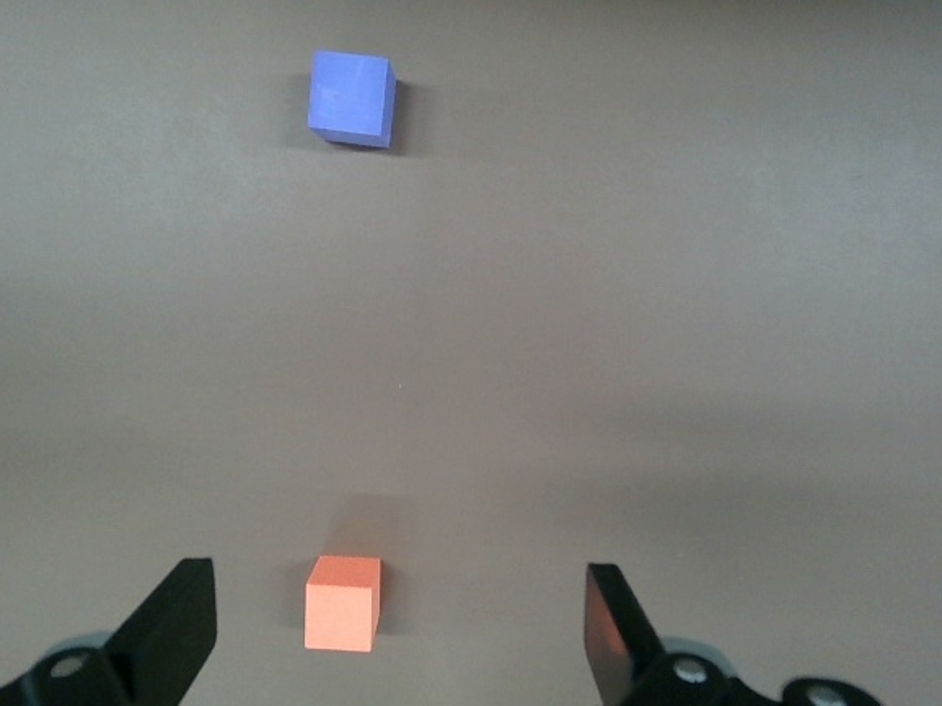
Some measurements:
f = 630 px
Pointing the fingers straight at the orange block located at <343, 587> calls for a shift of 80 mm left and 205 mm down.
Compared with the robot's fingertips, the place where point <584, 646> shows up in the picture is lower.
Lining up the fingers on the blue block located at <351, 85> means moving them 62 mm left and 226 mm up.
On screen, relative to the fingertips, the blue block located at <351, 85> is higher.
